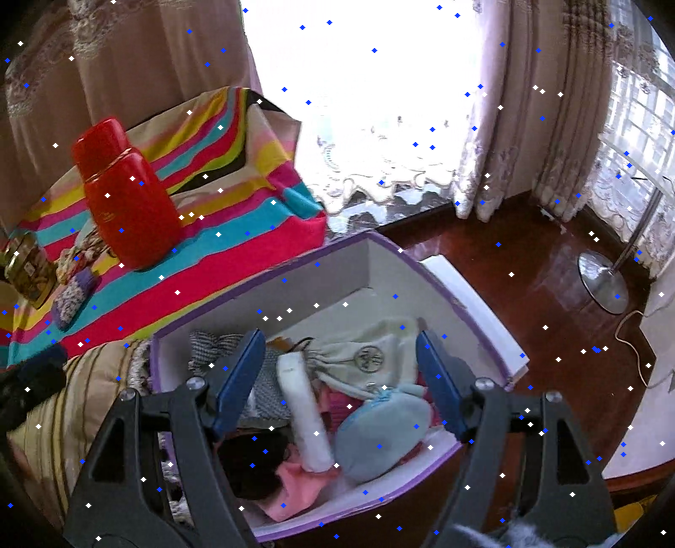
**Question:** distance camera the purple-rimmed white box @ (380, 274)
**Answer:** 35.1 cm

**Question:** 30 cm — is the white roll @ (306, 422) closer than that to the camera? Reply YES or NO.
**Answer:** YES

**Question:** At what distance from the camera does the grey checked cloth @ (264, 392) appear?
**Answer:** 23.2 cm

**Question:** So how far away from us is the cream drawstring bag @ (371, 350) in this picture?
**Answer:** 27.4 cm

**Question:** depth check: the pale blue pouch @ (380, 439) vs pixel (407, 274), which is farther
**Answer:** pixel (407, 274)

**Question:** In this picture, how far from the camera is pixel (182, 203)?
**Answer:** 43.5 cm

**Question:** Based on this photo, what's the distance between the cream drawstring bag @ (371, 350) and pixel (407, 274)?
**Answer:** 9.6 cm

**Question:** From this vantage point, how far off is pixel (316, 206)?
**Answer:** 38.1 cm

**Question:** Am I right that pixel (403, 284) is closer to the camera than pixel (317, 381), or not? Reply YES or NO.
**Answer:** NO

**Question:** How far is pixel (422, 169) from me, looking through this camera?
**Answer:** 110.7 cm

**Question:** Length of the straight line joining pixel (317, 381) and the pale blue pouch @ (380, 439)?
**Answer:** 9.2 cm

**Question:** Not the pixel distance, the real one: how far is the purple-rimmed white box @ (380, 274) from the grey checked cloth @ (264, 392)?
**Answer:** 21.1 cm

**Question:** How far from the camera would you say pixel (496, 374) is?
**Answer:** 19.8 cm

